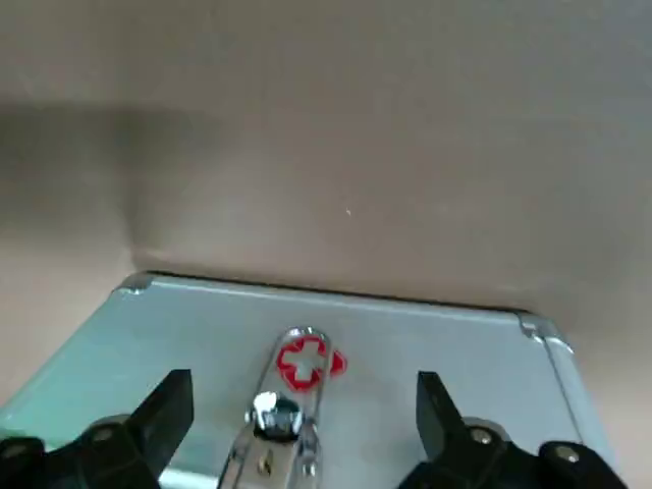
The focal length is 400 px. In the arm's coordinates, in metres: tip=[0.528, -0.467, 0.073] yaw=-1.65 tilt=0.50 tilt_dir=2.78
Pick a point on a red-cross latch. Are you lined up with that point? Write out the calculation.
Red-cross latch: at (310, 363)
Where the gripper would land: (306, 378)
Gap right in the image ≈ -0.002 m
Gap up in the image ≈ -0.010 m (measured parallel to the ground, though from here the point appears above the landing spot)
Image right, in the arm's axes = (cos(yaw), sin(yaw)) = (cos(-1.65), sin(-1.65)) = (-0.079, -0.997)
Image up, in the arm's axes = (-sin(yaw), cos(yaw)) = (0.997, -0.079)
Move = gap right × image right + gap up × image up = -0.002 × (-0.079, -0.997) + (-0.010) × (0.997, -0.079) = (-0.010, 0.003) m
New position = tip + move = (0.528, -0.467) + (-0.010, 0.003) = (0.518, -0.464) m
Distance to move = √((-0.010)² + 0.003²) = 0.010 m
Lined up (within 0.02 m)? 0.010 < 0.02, so yes
